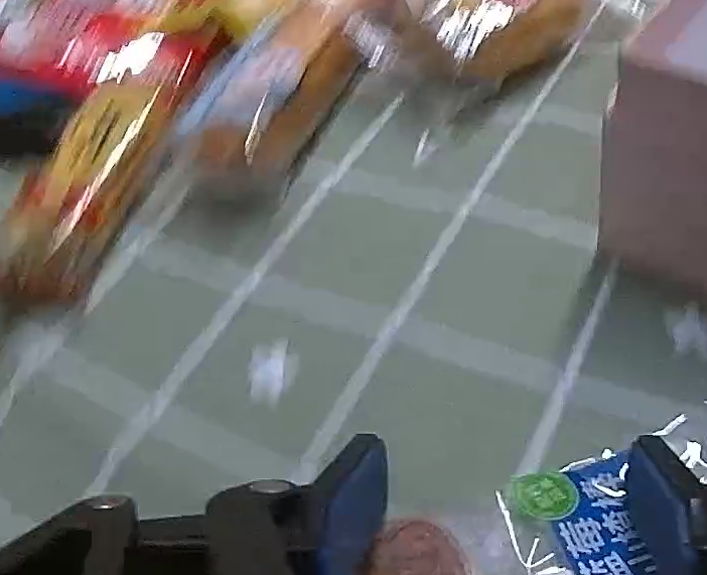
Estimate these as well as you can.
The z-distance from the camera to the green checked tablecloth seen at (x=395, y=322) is 20.7 cm.
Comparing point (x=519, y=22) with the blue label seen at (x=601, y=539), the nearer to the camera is the blue label seen at (x=601, y=539).
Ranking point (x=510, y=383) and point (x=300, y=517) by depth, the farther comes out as point (x=510, y=383).
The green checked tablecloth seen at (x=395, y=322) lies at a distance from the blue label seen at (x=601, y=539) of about 8.4 cm.
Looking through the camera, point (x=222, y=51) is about 31.4 cm away.
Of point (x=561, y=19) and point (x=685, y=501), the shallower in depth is point (x=685, y=501).
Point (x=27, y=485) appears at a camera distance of 19.4 cm.
